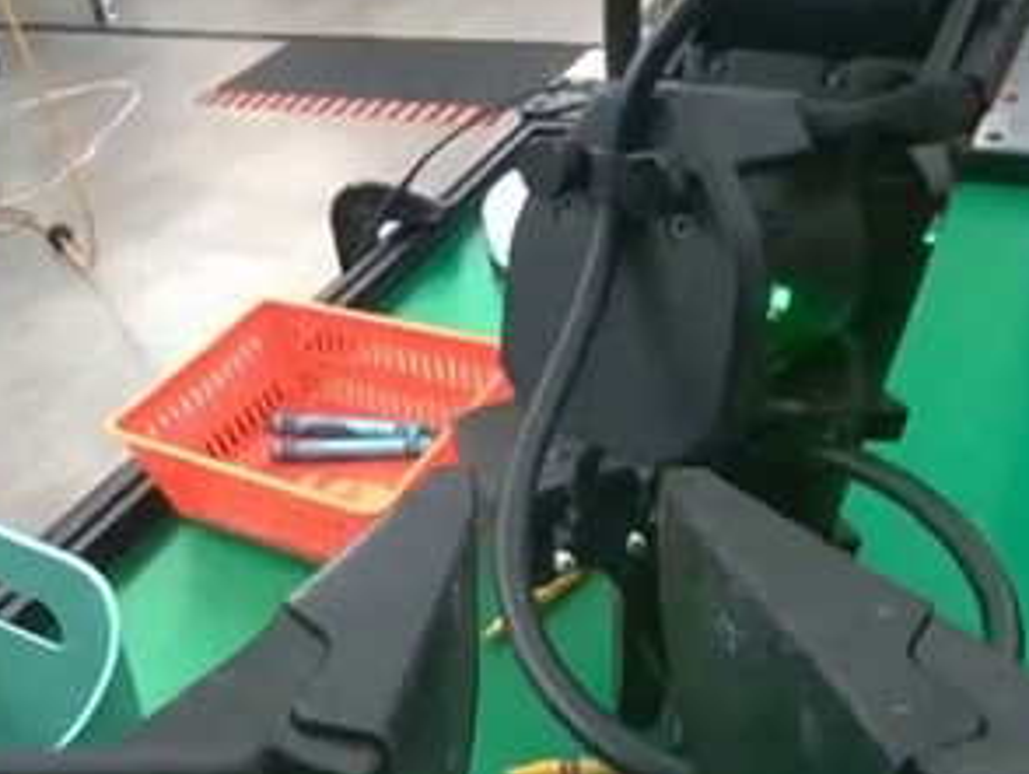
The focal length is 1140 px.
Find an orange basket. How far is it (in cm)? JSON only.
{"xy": [306, 358], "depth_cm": 55.6}
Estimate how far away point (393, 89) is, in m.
3.266
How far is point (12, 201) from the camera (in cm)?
308.2
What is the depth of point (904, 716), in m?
0.062
